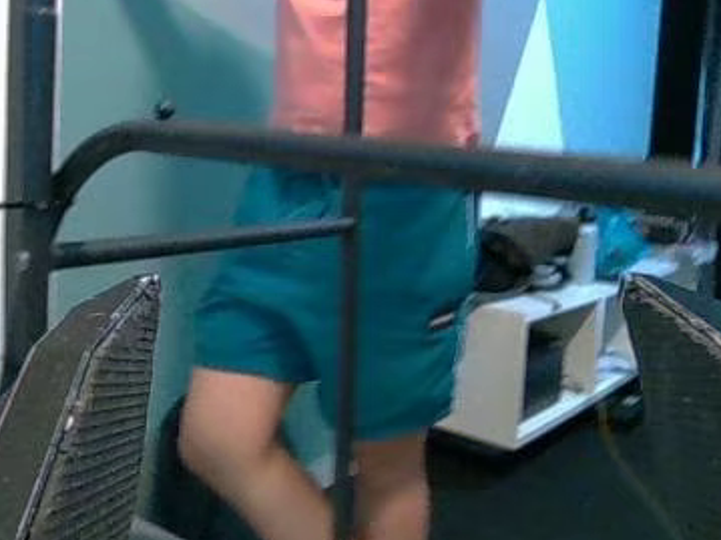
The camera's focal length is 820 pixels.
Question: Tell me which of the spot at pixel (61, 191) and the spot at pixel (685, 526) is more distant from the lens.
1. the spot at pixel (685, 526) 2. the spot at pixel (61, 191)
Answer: 2.

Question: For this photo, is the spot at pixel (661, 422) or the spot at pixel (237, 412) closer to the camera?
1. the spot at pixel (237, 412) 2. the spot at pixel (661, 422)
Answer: 2.

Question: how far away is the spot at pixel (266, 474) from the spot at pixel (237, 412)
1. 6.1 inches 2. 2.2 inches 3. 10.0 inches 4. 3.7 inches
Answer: 4.

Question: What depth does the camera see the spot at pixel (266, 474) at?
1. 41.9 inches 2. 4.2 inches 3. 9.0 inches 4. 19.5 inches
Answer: 1.

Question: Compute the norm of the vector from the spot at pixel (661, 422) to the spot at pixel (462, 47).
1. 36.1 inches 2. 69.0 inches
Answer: 1.

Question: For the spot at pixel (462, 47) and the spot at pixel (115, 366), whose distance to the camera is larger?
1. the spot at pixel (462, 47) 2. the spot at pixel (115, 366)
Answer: 1.

